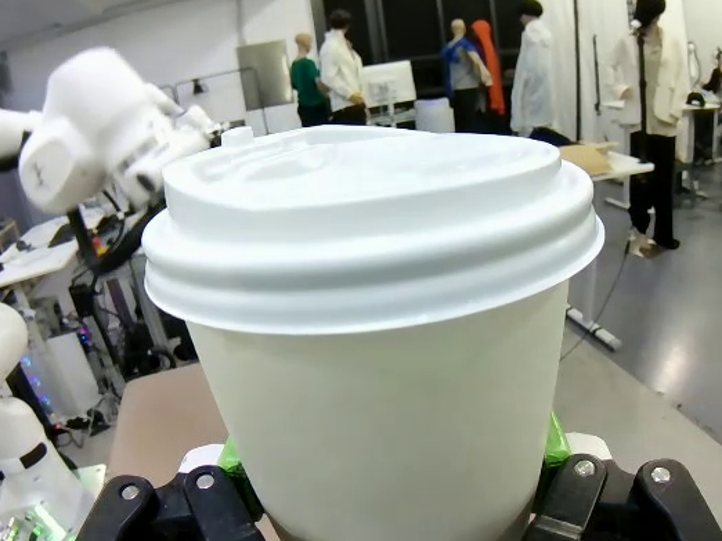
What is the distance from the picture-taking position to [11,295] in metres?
2.025

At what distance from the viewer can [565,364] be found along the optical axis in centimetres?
206.4

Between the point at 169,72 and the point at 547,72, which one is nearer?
the point at 547,72

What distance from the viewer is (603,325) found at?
7.769 feet

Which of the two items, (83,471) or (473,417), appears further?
(83,471)

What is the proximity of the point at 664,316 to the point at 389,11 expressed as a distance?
16.998 ft

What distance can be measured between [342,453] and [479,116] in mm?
5837

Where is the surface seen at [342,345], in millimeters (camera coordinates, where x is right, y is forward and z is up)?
(-3, 70, -10)

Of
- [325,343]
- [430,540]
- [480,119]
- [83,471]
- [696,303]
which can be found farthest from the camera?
[480,119]

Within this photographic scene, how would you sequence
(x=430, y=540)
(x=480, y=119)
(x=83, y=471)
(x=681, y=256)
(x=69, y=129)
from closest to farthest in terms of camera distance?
(x=430, y=540)
(x=69, y=129)
(x=83, y=471)
(x=681, y=256)
(x=480, y=119)

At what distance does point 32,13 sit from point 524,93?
4681 millimetres

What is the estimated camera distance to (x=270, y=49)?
576.4 centimetres

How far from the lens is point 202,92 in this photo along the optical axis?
5.712 m

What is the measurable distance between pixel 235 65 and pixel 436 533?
20.993 ft

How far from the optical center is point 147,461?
2.248 feet

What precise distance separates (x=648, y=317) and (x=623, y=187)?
2.000m

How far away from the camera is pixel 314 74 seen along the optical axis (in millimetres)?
4454

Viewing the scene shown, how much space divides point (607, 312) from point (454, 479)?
274.5 cm

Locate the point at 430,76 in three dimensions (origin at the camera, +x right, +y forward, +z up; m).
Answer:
(0.919, 6.342, 2.579)

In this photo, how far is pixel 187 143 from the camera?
17.26 inches

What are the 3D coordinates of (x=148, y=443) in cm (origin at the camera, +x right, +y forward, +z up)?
(-34.0, 72.6, -27.5)

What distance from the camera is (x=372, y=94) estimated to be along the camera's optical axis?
479.2 cm

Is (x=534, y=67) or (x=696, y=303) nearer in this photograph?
(x=696, y=303)
